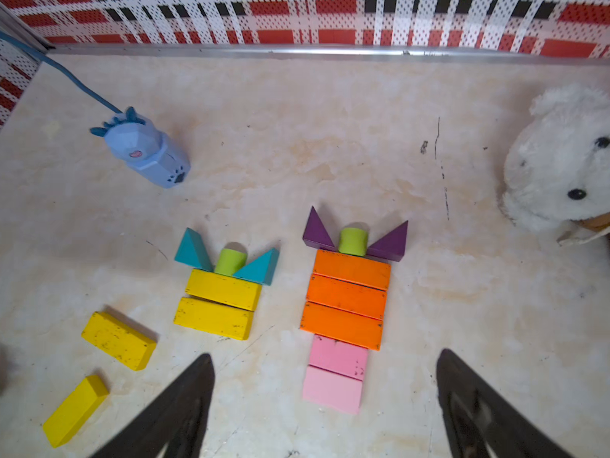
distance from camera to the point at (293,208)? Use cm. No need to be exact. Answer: ~35 centimetres.
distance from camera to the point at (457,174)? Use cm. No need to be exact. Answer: ~33 centimetres.
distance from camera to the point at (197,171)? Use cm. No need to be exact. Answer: ~40 centimetres.
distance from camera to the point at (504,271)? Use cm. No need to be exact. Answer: ~28 centimetres.
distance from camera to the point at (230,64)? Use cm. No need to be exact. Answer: ~45 centimetres.
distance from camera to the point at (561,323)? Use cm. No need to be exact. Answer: ~26 centimetres.
